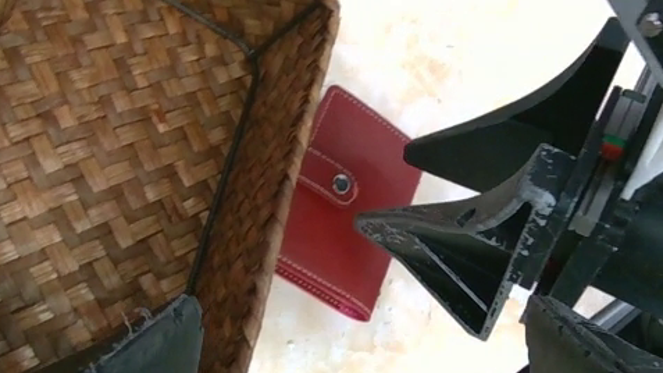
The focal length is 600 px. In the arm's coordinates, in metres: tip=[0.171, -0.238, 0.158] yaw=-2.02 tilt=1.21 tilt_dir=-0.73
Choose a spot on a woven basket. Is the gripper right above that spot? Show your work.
Woven basket: pixel (46, 66)
Spot straight below the gripper: (243, 331)
Offset right in the picture ~ -0.062 m
Offset up in the picture ~ 0.111 m
Picture right, in the arm's axes = (cos(yaw), sin(yaw)) = (cos(-2.02), sin(-2.02)) = (-0.434, -0.901)
Picture up, in the arm's axes = (-sin(yaw), cos(yaw)) = (0.901, -0.434)
Move = offset right * picture right + offset up * picture up = -0.062 * (-0.434, -0.901) + 0.111 * (0.901, -0.434) = (0.127, 0.008) m
Target = tip + move = (0.171, -0.238) + (0.127, 0.008) = (0.298, -0.230) m
Length of the move = sqrt(0.127**2 + 0.008**2) = 0.127 m
Lined up (within 0.02 m)? 0.127 >= 0.02, so no
